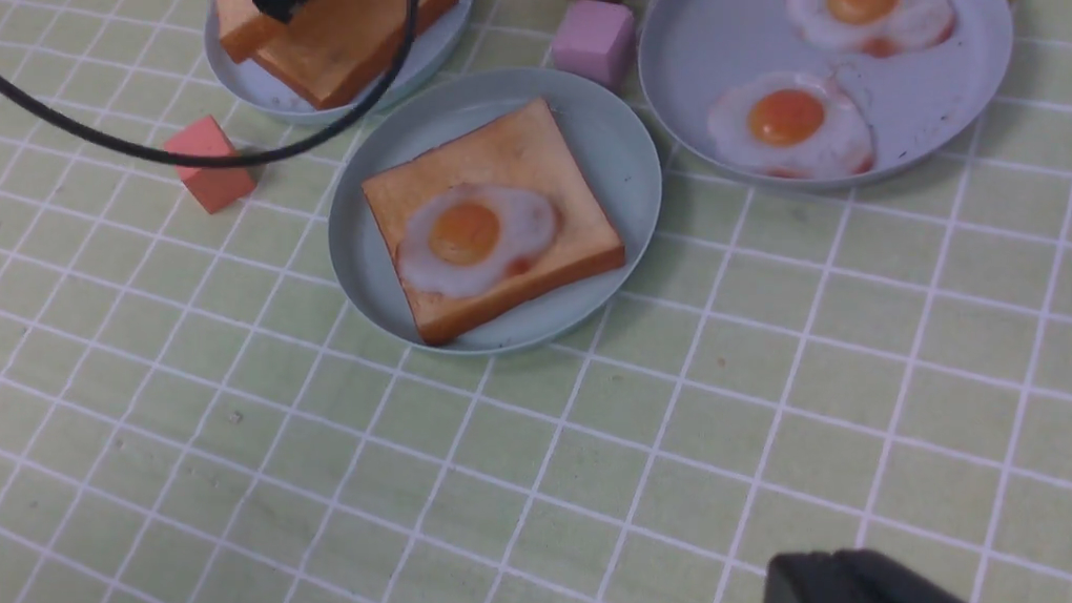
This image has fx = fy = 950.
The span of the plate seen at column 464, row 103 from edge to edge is 18.6 cm.
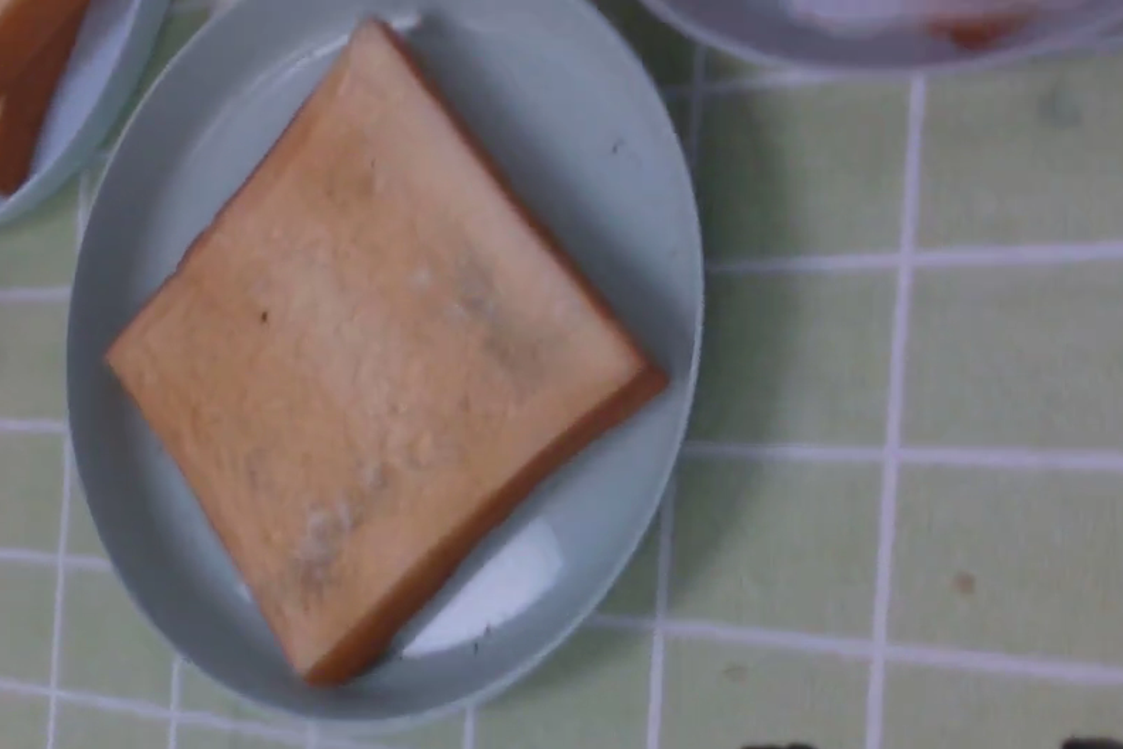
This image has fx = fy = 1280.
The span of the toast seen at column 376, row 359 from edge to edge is 11.4 cm.
